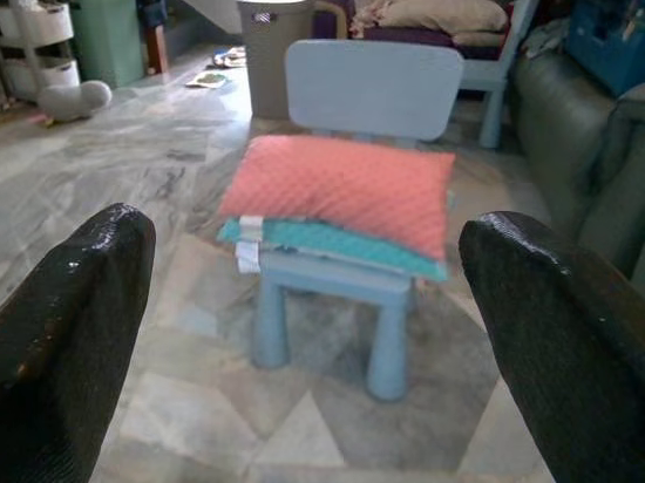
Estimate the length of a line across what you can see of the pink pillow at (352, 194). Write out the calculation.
Actual size ≈ 39.2 cm
Endpoints: (234, 179), (446, 207)
Size in the image = √((446 − 234)² + (207 − 179)²) = 214 px
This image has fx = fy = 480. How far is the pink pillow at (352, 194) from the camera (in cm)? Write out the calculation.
Distance = focal length × actual size ÷ size in the image = 480 × 39.2 ÷ 214 = 87.9 cm
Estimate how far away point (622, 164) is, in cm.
103.8
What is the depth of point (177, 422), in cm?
96.0
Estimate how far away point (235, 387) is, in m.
1.024
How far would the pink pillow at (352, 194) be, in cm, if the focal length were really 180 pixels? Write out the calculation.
Distance = focal length × actual size ÷ size in the image = 180 × 39.2 ÷ 214 = 33.0 cm
